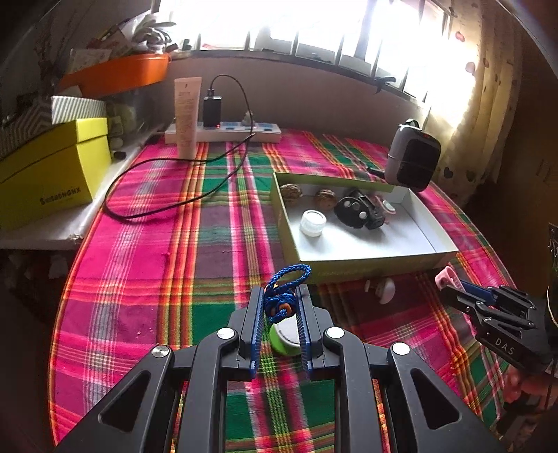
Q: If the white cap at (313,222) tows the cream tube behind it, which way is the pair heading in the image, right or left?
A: right
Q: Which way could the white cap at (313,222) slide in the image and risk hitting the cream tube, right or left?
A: left
